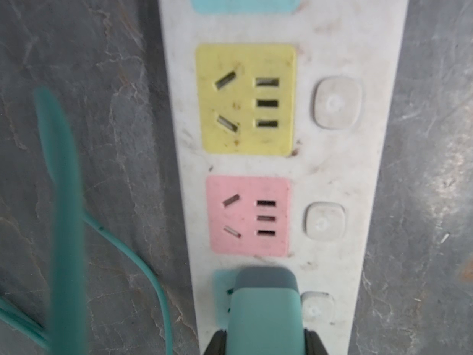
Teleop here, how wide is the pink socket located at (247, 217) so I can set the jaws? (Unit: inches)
1.3 inches
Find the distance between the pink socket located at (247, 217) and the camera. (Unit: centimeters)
10.5 centimeters
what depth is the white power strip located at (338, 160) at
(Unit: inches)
3.7 inches
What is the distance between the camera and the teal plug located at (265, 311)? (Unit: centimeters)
9.0 centimeters
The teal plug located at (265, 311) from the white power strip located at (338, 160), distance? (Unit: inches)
2.2 inches
